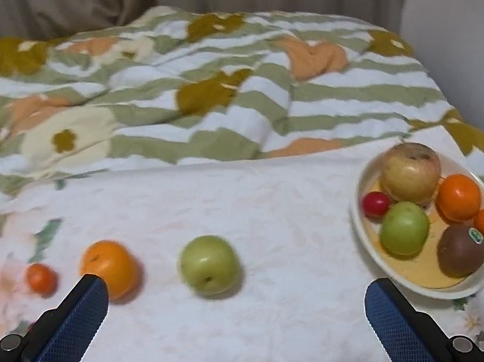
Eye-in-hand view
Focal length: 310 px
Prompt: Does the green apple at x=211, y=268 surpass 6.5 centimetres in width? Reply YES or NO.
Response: NO

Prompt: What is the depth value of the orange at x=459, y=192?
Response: about 27.9 centimetres

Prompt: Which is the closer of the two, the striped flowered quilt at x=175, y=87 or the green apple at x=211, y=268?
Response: the green apple

